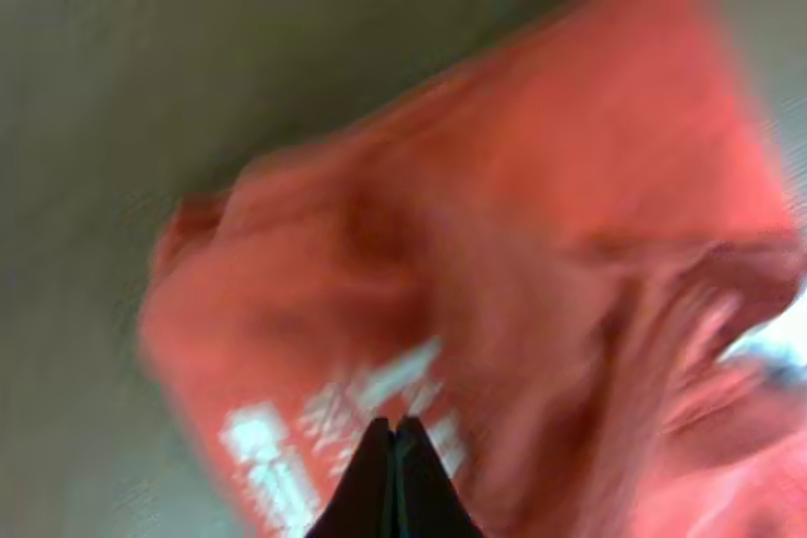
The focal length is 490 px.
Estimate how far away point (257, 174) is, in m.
0.158
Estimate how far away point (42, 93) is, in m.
0.155
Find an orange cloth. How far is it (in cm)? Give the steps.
Location: (537, 218)
Edges: (235, 502), (795, 239)
Size in pixels = √((795 - 235)² + (502 - 239)²) = 619 px
True size ≈ 21.5 cm
Depth = focal length · true size / size in pixels = 490 · 21.5 / 619 = 17.0 cm
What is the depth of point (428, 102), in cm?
15.6
